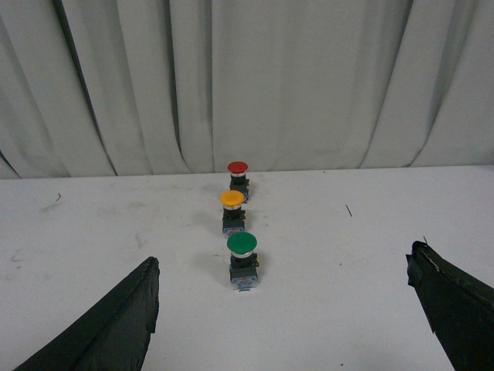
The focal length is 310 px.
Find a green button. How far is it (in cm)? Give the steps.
Location: (241, 243)
Opposite edges: (229, 249), (254, 236)
Size in the image = sqrt((254 - 229)^2 + (249 - 236)^2) = 28 px
Actual size: about 3.7 cm
Depth = focal length * actual size / size in the image = 310 * 3.7 / 28 = 41.0 cm
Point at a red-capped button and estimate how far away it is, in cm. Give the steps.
Location: (237, 168)
Opposite edges: (228, 167), (247, 167)
Size in the image = 247 - 228 = 19 px
Actual size: about 3.6 cm
Depth = focal length * actual size / size in the image = 310 * 3.6 / 19 = 58.7 cm
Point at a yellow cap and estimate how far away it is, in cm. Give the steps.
Location: (230, 199)
Opposite edges: (220, 198), (243, 198)
Size in the image = 243 - 220 = 23 px
Actual size: about 3.7 cm
Depth = focal length * actual size / size in the image = 310 * 3.7 / 23 = 49.9 cm
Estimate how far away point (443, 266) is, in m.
0.086
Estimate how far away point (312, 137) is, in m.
0.654
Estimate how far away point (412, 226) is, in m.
0.528
